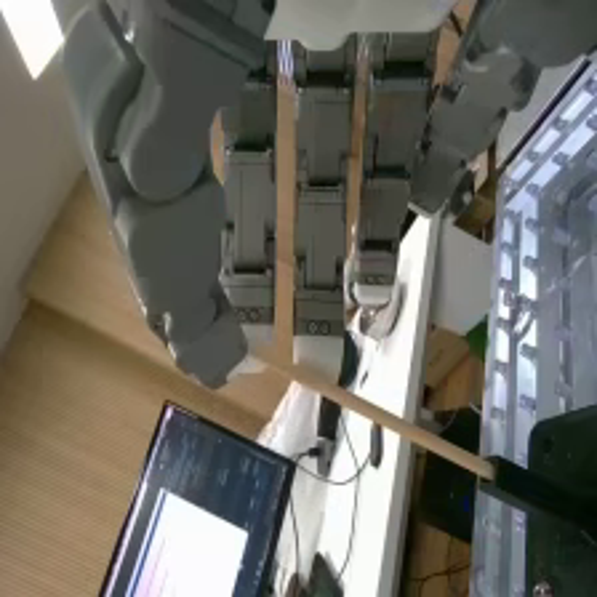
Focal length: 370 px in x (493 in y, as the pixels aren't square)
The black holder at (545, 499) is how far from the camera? About 0.15 metres
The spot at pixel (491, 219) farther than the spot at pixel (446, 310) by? About 1.27 metres
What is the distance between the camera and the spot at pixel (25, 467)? About 2.20 metres
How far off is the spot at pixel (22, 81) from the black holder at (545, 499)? About 2.71 metres
